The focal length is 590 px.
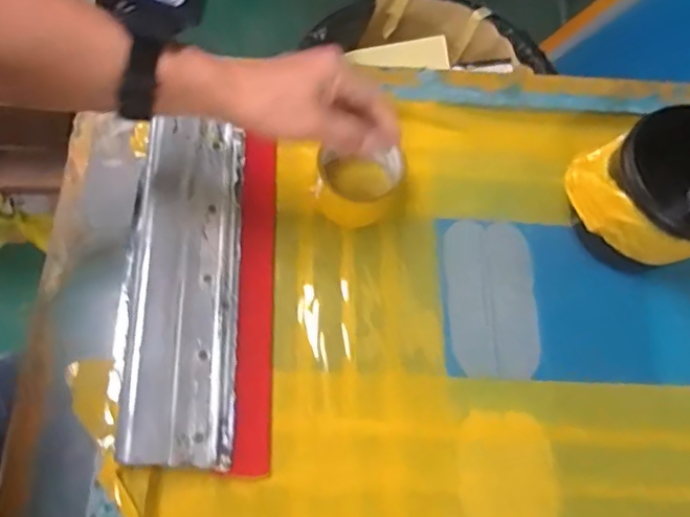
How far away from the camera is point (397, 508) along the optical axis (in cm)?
52.6

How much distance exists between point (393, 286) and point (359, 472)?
17.4cm

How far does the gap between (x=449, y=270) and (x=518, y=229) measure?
0.09 m

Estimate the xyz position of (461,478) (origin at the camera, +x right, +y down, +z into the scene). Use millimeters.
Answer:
(100, 192, 542)

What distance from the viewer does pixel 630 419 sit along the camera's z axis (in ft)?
1.91

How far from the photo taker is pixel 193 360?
0.51 meters

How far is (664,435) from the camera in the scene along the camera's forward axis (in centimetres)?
58.2

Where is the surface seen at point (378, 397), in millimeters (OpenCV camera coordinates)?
(29, 127, 558)

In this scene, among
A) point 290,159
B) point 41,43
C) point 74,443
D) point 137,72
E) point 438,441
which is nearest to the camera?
point 41,43

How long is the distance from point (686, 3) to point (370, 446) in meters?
1.26

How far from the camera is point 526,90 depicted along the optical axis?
662 mm

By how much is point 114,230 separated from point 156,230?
96 mm

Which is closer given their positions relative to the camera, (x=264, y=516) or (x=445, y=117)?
(x=264, y=516)

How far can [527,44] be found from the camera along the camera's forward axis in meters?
1.13

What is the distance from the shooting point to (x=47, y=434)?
19.55 inches

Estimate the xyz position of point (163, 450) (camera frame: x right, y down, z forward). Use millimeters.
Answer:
(-145, 154, 467)

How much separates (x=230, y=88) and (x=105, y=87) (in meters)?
0.09

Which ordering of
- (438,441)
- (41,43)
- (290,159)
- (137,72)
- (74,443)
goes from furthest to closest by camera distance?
(290,159) → (438,441) → (74,443) → (137,72) → (41,43)

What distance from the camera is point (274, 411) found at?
0.54 meters

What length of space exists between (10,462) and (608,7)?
63.07 inches

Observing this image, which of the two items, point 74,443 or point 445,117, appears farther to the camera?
point 445,117

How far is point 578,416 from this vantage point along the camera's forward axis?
575 mm

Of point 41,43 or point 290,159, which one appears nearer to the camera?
point 41,43
